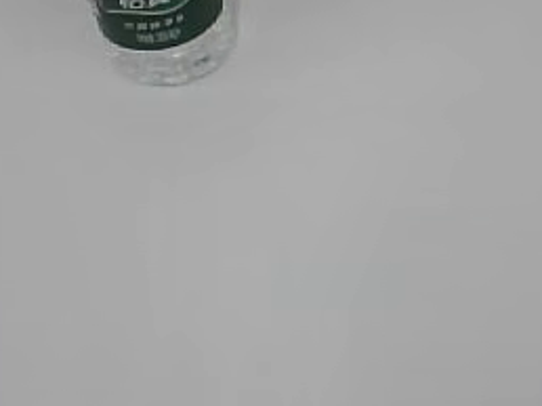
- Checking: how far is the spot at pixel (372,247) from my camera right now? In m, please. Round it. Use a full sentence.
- Measured from the camera, the spot at pixel (372,247) is 0.41 metres away.
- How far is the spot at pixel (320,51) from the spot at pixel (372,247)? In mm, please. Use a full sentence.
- The actual distance between the spot at pixel (320,51) and the spot at pixel (372,247) is close to 120 millimetres.
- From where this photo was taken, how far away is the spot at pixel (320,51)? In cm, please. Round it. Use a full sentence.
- The spot at pixel (320,51) lies at roughly 49 centimetres from the camera.
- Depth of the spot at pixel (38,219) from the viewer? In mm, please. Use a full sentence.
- Looking through the camera, the spot at pixel (38,219) is about 448 millimetres away.
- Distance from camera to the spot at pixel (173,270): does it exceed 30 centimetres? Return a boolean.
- true
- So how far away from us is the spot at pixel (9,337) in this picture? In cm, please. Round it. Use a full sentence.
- In camera coordinates, the spot at pixel (9,337) has a depth of 41 centimetres.
